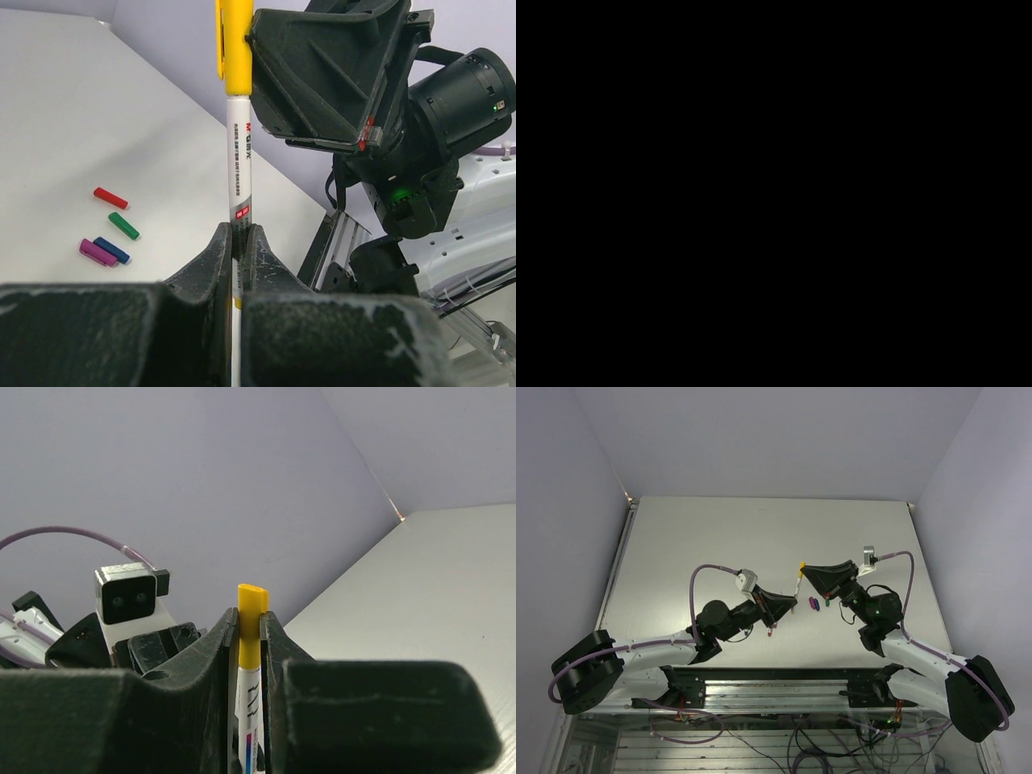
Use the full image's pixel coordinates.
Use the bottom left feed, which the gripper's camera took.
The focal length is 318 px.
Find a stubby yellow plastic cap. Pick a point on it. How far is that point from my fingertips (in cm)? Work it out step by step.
Where the fingertips would meet: at (257, 614), depth: about 14.9 cm
Stubby yellow plastic cap: at (251, 608), depth: about 14.5 cm
Forward = object depth - fingertip depth = 14.5 - 14.9 = -0.4 cm
Right of the fingertips: about -0.3 cm
Down from the fingertips: about -0.3 cm
Total distance = sqrt(forward^2 + right^2 + down^2) = sqrt((-0.4)^2 + (-0.3)^2 + (-0.3)^2) = 0.6 cm
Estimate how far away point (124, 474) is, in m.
0.703
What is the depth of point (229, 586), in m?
0.808
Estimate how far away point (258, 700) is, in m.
0.160
